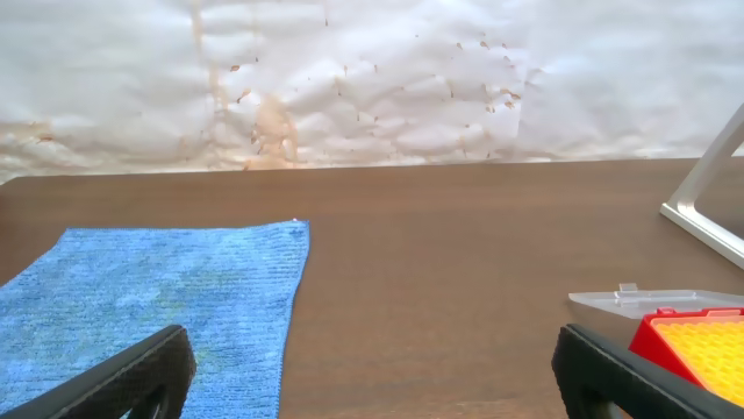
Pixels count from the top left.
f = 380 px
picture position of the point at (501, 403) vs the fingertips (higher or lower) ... lower
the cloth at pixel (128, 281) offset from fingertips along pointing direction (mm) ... 218
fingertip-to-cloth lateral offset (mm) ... 251 left
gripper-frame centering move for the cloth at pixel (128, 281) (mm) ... 251 left; 157 down
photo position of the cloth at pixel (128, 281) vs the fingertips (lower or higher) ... higher
